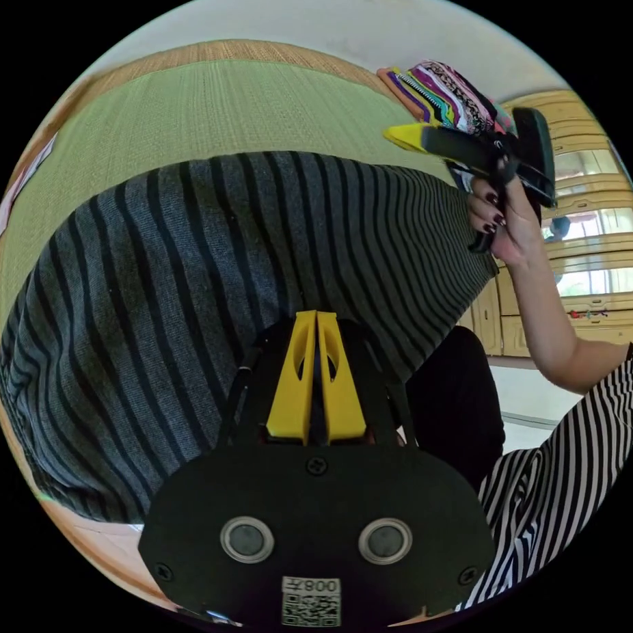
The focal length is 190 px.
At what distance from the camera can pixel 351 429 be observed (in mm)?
62

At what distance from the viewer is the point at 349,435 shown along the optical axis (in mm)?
61

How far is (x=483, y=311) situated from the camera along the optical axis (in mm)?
1247

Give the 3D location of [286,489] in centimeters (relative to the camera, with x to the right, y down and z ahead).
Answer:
(-0.8, 4.8, 3.9)

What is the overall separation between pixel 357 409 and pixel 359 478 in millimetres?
29

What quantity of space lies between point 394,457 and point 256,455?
1.66 inches

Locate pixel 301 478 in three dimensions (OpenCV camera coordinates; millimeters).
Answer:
(-4, 45, 42)

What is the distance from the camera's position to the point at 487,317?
4.058 feet

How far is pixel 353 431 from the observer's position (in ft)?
0.20

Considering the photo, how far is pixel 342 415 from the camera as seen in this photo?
0.218 feet

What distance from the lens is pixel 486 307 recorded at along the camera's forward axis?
121.7 cm

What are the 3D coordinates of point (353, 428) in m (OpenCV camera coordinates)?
(0.014, 0.041, 0.062)

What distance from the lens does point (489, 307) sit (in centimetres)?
119.5

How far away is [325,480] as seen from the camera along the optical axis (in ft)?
0.14
